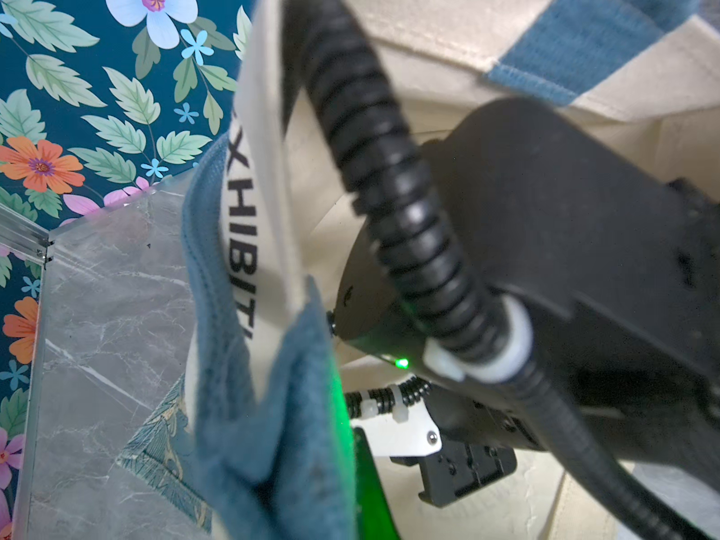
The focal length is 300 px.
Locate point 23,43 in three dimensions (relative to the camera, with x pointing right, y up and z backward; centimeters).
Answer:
(-36.0, 22.8, -31.1)

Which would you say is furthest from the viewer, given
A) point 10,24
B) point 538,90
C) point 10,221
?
point 10,221

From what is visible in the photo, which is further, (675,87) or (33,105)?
(33,105)

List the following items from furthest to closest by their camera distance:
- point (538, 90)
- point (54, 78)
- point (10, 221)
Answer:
point (10, 221), point (54, 78), point (538, 90)

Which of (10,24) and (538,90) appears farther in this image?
(10,24)

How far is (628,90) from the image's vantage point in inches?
3.83

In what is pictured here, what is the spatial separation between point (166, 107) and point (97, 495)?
434 mm

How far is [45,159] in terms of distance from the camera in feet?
1.30

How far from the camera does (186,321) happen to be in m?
0.36

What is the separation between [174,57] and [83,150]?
0.18 m

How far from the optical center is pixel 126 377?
341mm

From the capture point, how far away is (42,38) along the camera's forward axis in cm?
31.4

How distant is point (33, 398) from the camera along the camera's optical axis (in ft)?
1.15

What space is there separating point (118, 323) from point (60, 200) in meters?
0.23

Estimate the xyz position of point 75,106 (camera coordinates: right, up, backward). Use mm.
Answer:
(-356, 192, -366)

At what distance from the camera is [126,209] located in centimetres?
45.2

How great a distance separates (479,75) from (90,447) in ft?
1.50

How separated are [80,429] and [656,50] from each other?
1.674 feet

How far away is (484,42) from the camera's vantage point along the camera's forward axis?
71 millimetres

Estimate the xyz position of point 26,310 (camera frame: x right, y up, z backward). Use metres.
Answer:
(-0.496, -0.057, -0.431)

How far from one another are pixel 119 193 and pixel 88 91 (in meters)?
0.15

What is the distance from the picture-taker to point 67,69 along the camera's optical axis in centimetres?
33.9

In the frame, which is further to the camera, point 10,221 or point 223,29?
point 10,221
